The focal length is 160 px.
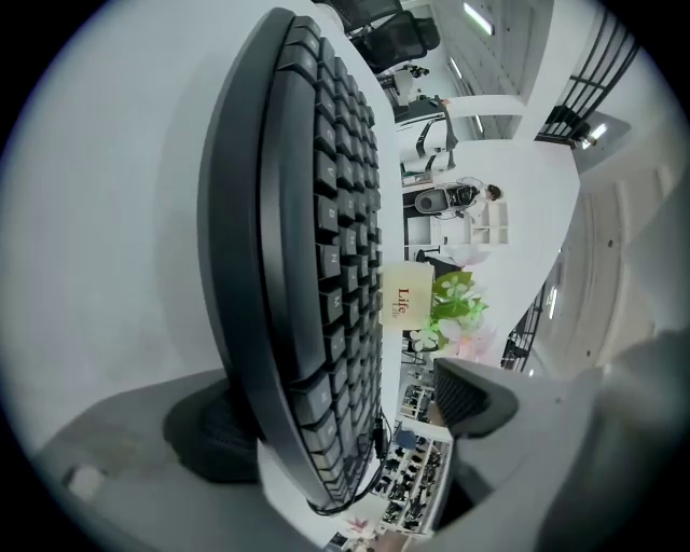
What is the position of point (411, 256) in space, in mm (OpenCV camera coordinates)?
(1140, -426, 2844)

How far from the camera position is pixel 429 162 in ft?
6.503

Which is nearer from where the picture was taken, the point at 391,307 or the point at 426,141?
the point at 391,307

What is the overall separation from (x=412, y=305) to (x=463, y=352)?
0.369 feet

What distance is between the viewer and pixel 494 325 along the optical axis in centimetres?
223.6

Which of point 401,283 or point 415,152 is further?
point 415,152

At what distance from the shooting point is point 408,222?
2818 mm

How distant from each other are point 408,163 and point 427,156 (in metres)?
0.306

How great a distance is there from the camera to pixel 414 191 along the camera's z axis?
2145 mm

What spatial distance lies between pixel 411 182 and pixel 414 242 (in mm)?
1049

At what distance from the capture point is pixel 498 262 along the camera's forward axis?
6.739 feet

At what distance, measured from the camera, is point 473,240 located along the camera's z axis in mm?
2190

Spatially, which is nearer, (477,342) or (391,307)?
(477,342)

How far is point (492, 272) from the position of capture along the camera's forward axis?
214.1 centimetres

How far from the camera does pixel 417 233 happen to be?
108.78 inches

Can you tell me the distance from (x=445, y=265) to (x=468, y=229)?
712mm

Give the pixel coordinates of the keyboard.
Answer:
[303, 271]

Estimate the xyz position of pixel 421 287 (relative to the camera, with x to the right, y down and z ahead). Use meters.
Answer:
(0.123, 0.014, 0.264)
